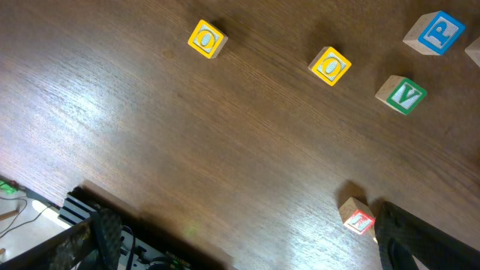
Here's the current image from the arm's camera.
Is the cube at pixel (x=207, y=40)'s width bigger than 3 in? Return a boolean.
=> False
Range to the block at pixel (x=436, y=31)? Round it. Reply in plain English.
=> About 9 in from the camera.
